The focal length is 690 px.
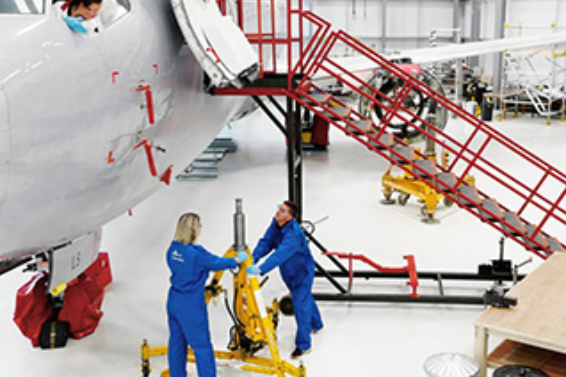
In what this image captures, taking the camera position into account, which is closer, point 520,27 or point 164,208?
point 164,208

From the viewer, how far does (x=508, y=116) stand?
96.4 ft

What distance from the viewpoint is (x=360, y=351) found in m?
8.66

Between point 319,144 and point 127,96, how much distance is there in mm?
14849

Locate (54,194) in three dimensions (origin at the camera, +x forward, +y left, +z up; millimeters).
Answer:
(6810, 2172, -49)

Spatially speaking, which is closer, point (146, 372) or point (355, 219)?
point (146, 372)

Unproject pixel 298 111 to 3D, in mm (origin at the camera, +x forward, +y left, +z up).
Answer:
(9797, -224, 1112)

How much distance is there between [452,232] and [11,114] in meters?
9.32

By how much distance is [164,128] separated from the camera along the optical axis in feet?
27.3

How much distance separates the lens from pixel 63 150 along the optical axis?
6.66m

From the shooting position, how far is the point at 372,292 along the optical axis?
1044 cm

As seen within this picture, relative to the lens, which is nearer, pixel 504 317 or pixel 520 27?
pixel 504 317

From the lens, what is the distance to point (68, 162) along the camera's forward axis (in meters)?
6.79

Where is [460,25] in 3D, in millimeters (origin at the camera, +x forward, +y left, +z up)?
(36122, -9599, 8827)

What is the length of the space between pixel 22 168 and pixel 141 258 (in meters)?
6.15

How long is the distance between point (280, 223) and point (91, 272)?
9.92 feet

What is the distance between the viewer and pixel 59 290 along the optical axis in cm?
844

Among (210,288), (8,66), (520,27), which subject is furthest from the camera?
(520,27)

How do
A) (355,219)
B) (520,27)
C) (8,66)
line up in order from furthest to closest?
(520,27)
(355,219)
(8,66)

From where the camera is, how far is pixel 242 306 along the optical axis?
8.22 m

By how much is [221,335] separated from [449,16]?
30.9m

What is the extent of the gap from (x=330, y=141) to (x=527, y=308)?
16.8m

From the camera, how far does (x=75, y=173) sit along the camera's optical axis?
6.94 meters
